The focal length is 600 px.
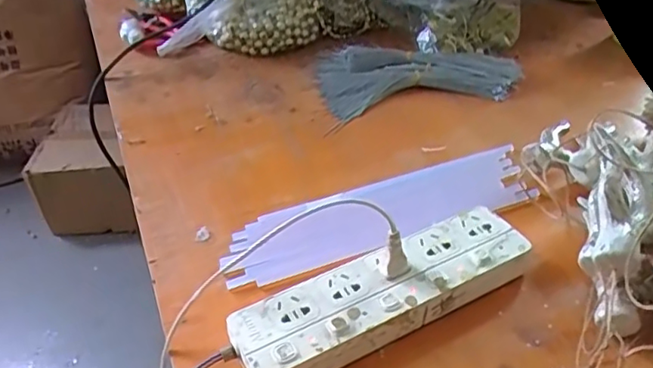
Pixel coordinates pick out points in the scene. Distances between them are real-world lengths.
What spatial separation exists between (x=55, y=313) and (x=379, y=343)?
1.10m

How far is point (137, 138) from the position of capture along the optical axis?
717mm

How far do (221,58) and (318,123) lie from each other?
9.62 inches

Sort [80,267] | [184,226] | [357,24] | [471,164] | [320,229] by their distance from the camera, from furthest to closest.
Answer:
[80,267]
[357,24]
[471,164]
[184,226]
[320,229]

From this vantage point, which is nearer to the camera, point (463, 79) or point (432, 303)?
point (432, 303)

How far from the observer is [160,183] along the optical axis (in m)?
0.62

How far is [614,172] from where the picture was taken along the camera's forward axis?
444 millimetres

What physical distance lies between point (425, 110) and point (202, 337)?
0.41 m

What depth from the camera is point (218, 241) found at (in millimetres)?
567

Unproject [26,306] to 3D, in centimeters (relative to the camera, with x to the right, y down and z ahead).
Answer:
(-69.4, 28.2, 138.0)

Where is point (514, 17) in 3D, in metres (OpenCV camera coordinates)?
(0.283, -0.250, 0.901)

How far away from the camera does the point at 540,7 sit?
101.8 cm

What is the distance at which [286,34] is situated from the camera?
89.3cm

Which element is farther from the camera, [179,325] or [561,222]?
[561,222]

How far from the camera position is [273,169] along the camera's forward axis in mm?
646

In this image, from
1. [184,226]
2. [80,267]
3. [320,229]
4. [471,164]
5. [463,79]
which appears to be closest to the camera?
[320,229]

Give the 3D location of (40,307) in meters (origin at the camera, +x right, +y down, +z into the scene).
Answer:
(-0.654, 0.281, 1.365)

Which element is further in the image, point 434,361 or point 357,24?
point 357,24

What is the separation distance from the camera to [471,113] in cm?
74.3

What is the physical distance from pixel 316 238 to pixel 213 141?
244mm

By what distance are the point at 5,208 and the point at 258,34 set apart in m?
1.09

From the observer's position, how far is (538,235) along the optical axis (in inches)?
21.69

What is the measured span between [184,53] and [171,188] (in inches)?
14.07
